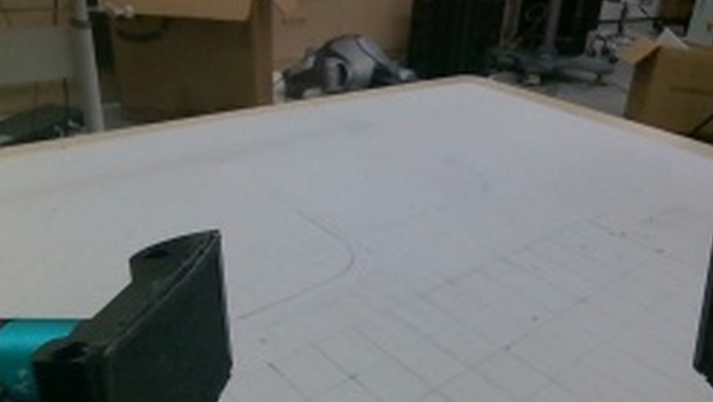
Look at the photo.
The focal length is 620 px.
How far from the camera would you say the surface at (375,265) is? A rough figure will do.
The camera is 30 centimeters from the surface at (375,265).
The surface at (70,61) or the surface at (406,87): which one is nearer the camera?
The surface at (406,87), it seems.
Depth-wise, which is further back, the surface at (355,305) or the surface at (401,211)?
The surface at (401,211) sits farther back.
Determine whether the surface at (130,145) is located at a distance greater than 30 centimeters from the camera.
yes
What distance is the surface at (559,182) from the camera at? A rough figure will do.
Looks like 42 centimeters.
